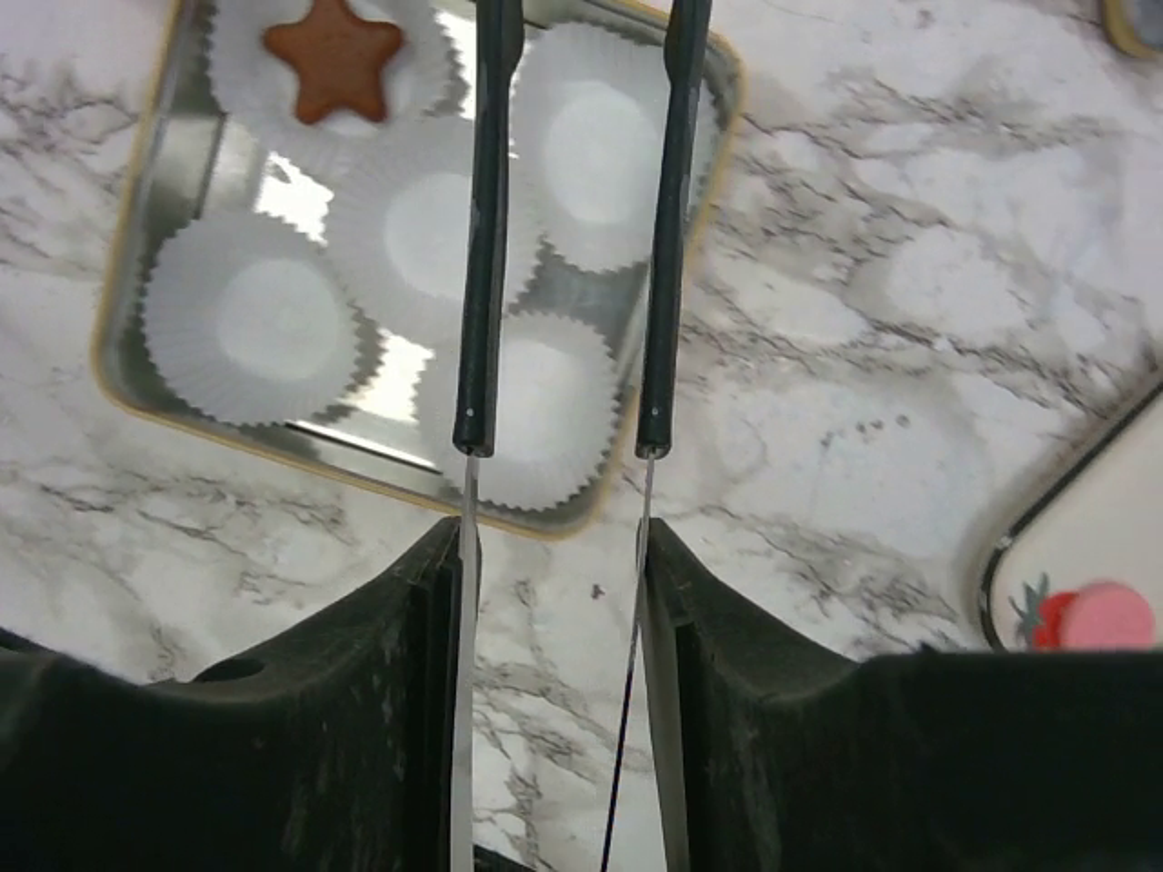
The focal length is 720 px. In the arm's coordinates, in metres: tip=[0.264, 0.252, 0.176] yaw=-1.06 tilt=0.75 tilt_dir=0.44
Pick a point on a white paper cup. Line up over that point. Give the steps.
White paper cup: pixel (248, 318)
Going straight down, the gripper lands at: (551, 444)
Error right in the image ≈ -0.120 m
Error up in the image ≈ 0.054 m
Image right, in the arm's axes = (cos(yaw), sin(yaw)) = (cos(-1.06), sin(-1.06)) = (0.489, -0.872)
Image up, in the arm's axes = (-sin(yaw), cos(yaw)) = (0.872, 0.489)
Move = error right × image right + error up × image up = -0.120 × (0.489, -0.872) + 0.054 × (0.872, 0.489) = (-0.012, 0.131) m
Target = tip + move = (0.264, 0.252) + (-0.012, 0.131) = (0.252, 0.383) m
Length of the move = √((-0.012)² + 0.131²) = 0.132 m
Lined up to begin with (within 0.02 m)? 0.132 ≥ 0.02, so no
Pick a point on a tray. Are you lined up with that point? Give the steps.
Tray: pixel (195, 162)
Going straight down, the gripper lands at: (551, 444)
Error right in the image ≈ -0.130 m
Error up in the image ≈ 0.110 m
Image right, in the arm's axes = (cos(yaw), sin(yaw)) = (cos(-1.06), sin(-1.06)) = (0.489, -0.872)
Image up, in the arm's axes = (-sin(yaw), cos(yaw)) = (0.872, 0.489)
Move = error right × image right + error up × image up = -0.130 × (0.489, -0.872) + 0.110 × (0.872, 0.489) = (0.032, 0.167) m
Target = tip + move = (0.264, 0.252) + (0.032, 0.167) = (0.296, 0.419) m
Length of the move = √(0.032² + 0.167²) = 0.170 m
Lined up (within 0.02 m)? 0.170 ≥ 0.02, so no
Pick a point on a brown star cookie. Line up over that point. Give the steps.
Brown star cookie: pixel (337, 53)
Going straight down, the gripper lands at: (551, 444)
Error right in the image ≈ -0.076 m
Error up in the image ≈ 0.149 m
Image right, in the arm's axes = (cos(yaw), sin(yaw)) = (cos(-1.06), sin(-1.06)) = (0.489, -0.872)
Image up, in the arm's axes = (-sin(yaw), cos(yaw)) = (0.872, 0.489)
Move = error right × image right + error up × image up = -0.076 × (0.489, -0.872) + 0.149 × (0.872, 0.489) = (0.093, 0.139) m
Target = tip + move = (0.264, 0.252) + (0.093, 0.139) = (0.357, 0.391) m
Length of the move = √(0.093² + 0.139²) = 0.167 m
Lined up to begin with (within 0.02 m)? 0.167 ≥ 0.02, so no
